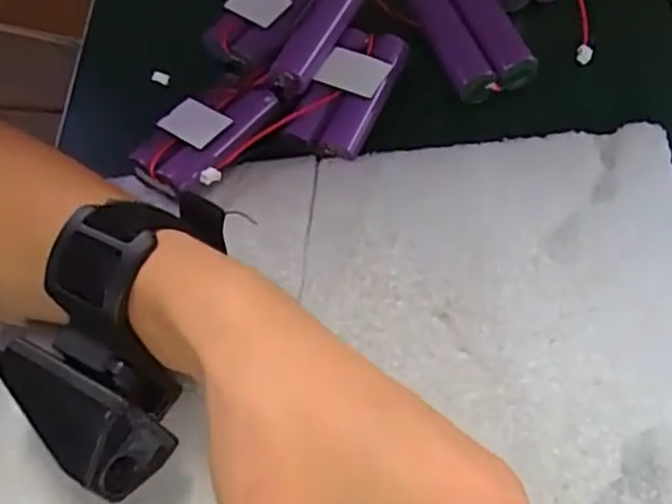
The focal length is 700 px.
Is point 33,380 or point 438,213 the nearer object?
point 33,380

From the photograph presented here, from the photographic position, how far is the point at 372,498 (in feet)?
0.533

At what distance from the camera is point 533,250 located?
265 mm

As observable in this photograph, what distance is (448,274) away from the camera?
0.875ft

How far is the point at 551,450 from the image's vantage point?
0.761 ft

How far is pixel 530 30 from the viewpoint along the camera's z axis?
34.5 cm

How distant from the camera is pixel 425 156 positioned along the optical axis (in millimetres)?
299

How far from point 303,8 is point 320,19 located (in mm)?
19

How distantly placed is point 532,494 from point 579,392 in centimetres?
3.8

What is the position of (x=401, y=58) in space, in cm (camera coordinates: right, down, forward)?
(3.1, -9.0, 32.7)

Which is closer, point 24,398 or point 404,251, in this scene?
point 24,398

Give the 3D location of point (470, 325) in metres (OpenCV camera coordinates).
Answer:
(0.049, 0.027, 0.257)

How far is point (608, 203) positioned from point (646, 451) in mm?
94

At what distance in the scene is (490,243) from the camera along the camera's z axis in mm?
270

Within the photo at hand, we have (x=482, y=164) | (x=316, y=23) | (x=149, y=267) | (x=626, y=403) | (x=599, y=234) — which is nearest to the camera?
(x=149, y=267)

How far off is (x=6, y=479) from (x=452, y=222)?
0.641ft

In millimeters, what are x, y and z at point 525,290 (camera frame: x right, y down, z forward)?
(70, 14, 259)

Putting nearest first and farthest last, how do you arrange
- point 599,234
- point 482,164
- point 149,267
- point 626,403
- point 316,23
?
point 149,267
point 626,403
point 599,234
point 482,164
point 316,23

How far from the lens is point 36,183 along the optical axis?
25.3cm

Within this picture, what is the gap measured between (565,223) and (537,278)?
0.026 m

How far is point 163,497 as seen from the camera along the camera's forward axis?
246 millimetres

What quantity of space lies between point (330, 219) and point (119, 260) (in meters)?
0.100

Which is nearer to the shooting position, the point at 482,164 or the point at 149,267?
the point at 149,267
